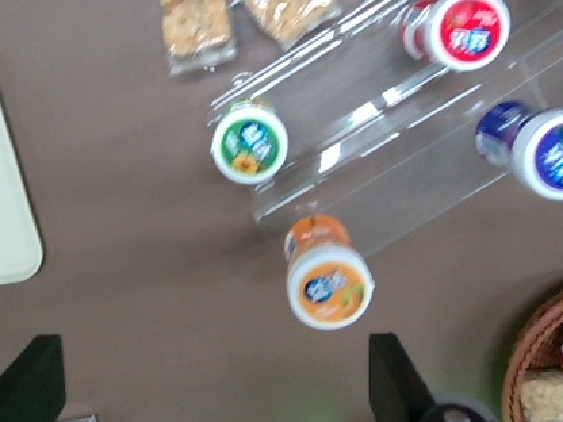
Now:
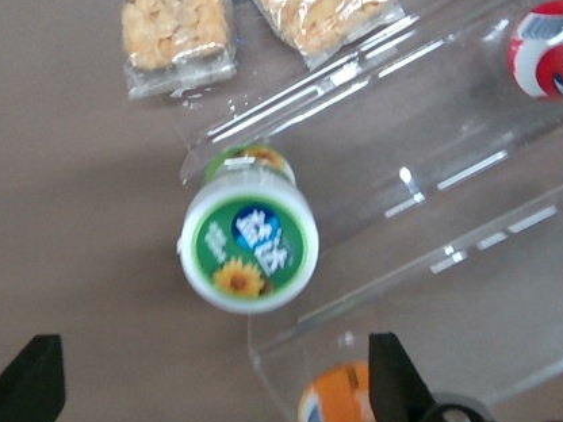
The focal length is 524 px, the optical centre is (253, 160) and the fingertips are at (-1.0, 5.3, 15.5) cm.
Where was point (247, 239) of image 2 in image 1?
[248, 141]
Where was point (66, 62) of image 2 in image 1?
[124, 56]
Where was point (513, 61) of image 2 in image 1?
[403, 37]
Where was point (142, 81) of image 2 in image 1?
[178, 65]
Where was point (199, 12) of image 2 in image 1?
[212, 18]
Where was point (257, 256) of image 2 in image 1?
[254, 150]
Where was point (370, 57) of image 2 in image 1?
[320, 40]
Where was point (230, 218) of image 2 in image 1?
[239, 129]
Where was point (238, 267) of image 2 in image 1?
[245, 156]
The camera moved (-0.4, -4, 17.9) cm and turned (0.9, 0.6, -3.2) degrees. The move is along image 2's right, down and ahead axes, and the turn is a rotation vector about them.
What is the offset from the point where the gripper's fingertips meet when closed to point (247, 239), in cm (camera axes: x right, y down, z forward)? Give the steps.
Match in image 1: (248, 141)
Lens distortion: small
With the camera's turn undone = (248, 141) rotated by (-0.9, -0.6, 3.2) degrees = (243, 149)
Parallax in y = 149 - 239 = -90 px
Pixels from centre = 149 - 160 = -11 px
Depth = (focal length * move down - pixels from centre * move ahead) / parallax = (524 * (-4) - (-11) * 17.9) / (-90) = (-2096 - (-196.9)) / (-90) = -1899.1 / (-90) = 21.1 cm
Right of the camera = (x - centre x) * depth / focal length = (247 - 253) * 21.1 / 524 = -0.2 cm
Down from the camera = (y - centre y) * depth / focal length = (239 - 160) * 21.1 / 524 = 3.2 cm
Offset = (right, down, depth) - fingertips = (-0.2, 3.2, 21.1) - (-1.0, 5.3, 15.5) = (0.8, -2.1, 5.6) cm
Would the fingertips close on that exact spot? no
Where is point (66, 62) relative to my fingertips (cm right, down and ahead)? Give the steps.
Match in image 1: (124, 56)
Lens distortion: small
With the camera's turn undone = (124, 56) rotated by (-0.9, -0.6, 3.2) degrees = (124, 57)
Parallax in x = 124 - 66 = 58 px
Pixels from centre = 124 - 253 = -129 px
Depth = (focal length * move right - pixels from centre * move ahead) / parallax = (524 * (-0.4) - (-129) * 17.9) / 58 = (-209.6 - (-2309.1)) / 58 = 2099.5 / 58 = 36.2 cm
Right of the camera = (x - centre x) * depth / focal length = (66 - 253) * 36.2 / 524 = -12.9 cm
Down from the camera = (y - centre y) * depth / focal length = (62 - 160) * 36.2 / 524 = -6.8 cm
Offset = (right, down, depth) - fingertips = (-12.9, -6.8, 36.2) - (-1.0, 5.3, 15.5) = (-11.9, -12.1, 20.7) cm
Would the fingertips close on that exact spot? no
